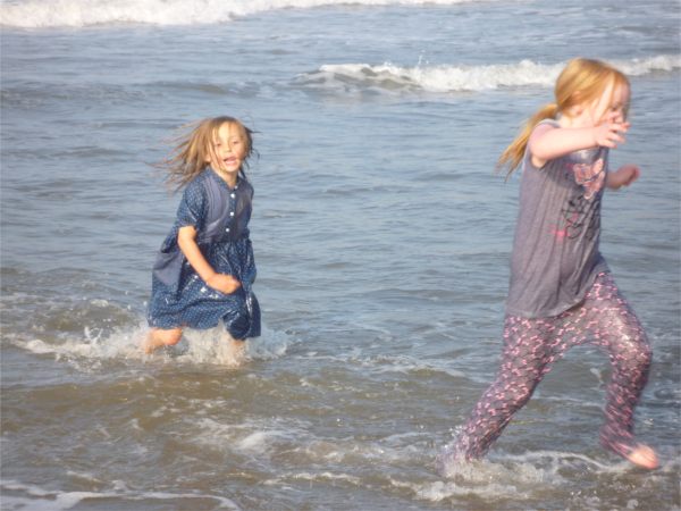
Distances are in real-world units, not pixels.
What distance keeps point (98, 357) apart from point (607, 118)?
4275 mm

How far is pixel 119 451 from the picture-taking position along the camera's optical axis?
851 cm

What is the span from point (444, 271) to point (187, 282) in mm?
3237

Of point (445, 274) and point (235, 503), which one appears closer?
point (235, 503)

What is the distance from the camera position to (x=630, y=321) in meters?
7.41

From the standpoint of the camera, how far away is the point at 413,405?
946 cm

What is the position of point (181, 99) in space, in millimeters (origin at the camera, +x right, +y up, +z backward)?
(-1947, 1906, -25355)

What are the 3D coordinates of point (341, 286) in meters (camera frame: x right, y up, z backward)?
(0.00, -0.19, -12.80)

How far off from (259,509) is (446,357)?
10.5 ft

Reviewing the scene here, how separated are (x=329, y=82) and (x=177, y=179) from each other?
1782 cm

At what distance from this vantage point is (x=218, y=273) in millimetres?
10190

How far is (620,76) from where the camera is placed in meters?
7.19

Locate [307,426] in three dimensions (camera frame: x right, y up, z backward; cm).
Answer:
(-15, -74, -902)

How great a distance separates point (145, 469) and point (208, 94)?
59.6ft

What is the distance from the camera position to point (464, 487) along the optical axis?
7.86 metres

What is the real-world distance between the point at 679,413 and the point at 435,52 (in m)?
25.4

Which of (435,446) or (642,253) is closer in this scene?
(435,446)

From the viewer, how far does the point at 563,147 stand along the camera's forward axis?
22.0ft

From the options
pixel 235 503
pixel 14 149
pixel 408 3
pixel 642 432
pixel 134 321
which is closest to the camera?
pixel 235 503

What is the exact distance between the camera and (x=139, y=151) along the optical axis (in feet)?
65.1

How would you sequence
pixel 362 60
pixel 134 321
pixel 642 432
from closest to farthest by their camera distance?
pixel 642 432 < pixel 134 321 < pixel 362 60

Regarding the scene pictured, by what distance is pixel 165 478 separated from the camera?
8.02 metres
